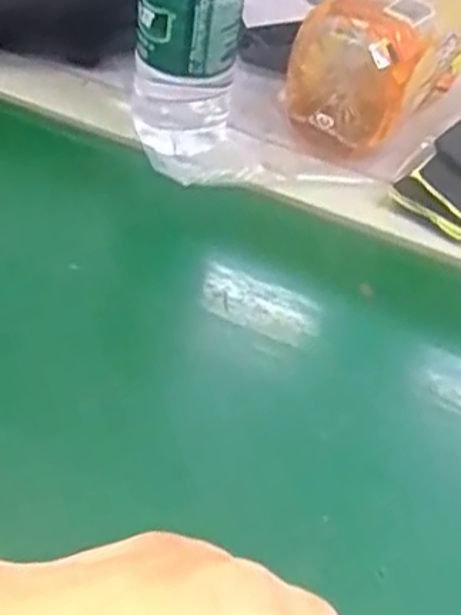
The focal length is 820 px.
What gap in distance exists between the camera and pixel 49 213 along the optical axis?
0.55 m

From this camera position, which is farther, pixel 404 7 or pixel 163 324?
pixel 163 324

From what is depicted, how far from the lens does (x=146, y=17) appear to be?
1.557 ft

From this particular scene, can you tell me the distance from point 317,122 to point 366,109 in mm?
33

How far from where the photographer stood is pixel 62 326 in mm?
587

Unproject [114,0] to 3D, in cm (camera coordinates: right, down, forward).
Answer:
(-8.9, -23.5, 61.0)

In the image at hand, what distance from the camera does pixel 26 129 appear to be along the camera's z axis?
0.54m

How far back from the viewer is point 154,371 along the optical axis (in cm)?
60.1

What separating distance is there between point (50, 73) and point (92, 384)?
0.761 ft

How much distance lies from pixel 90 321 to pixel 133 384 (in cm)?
5.9

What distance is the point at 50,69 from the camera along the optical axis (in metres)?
0.59

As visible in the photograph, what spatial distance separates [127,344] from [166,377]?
0.125 feet

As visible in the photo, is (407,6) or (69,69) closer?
(407,6)

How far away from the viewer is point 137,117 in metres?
0.57

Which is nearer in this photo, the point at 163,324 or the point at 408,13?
the point at 408,13

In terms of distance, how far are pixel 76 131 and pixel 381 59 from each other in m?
0.20

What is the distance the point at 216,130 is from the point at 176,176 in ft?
0.20

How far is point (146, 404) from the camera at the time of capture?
1.999 ft

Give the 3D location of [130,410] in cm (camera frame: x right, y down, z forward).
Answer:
(-7.4, 7.6, 61.1)

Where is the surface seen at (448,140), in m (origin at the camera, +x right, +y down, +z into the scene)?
(0.144, -0.110, 0.538)

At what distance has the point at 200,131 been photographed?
1.790 feet
